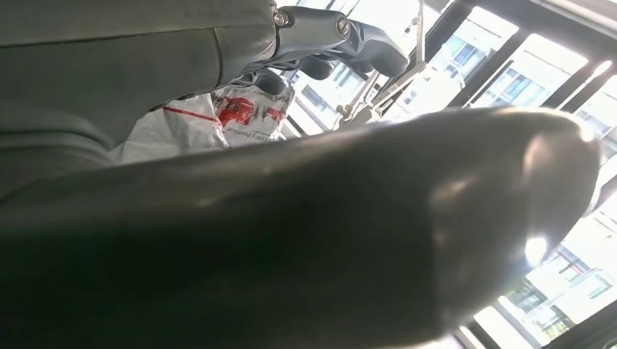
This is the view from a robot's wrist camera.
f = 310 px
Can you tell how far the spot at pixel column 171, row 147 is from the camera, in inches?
13.4
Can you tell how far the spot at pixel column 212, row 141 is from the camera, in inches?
13.8
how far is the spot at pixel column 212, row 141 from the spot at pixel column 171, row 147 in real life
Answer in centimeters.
4.3
